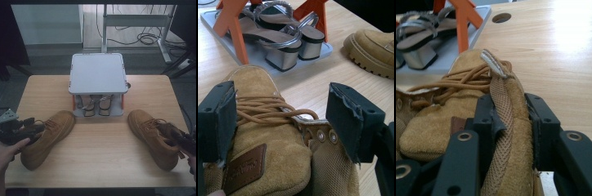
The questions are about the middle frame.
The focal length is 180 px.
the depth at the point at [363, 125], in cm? approximately 8.0 cm
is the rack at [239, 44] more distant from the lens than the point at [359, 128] yes
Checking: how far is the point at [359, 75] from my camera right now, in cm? approximately 43.5 cm
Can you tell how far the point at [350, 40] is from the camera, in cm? approximately 46.9 cm
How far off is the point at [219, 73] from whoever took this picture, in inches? approximately 12.2 in
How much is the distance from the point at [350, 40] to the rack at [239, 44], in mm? approximately 291 mm
